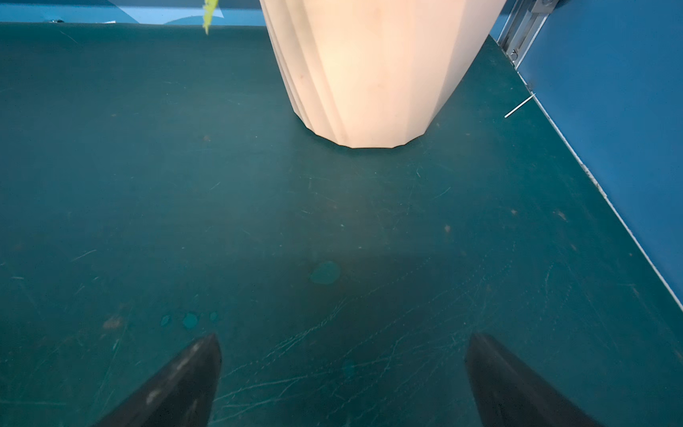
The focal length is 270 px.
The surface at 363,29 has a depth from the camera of 13 cm.
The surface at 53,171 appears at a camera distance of 20 cm.
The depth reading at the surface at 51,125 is 22 cm.
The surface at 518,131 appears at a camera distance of 26 cm.
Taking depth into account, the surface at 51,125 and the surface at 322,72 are 24 cm apart.
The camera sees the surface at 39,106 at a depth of 23 cm.
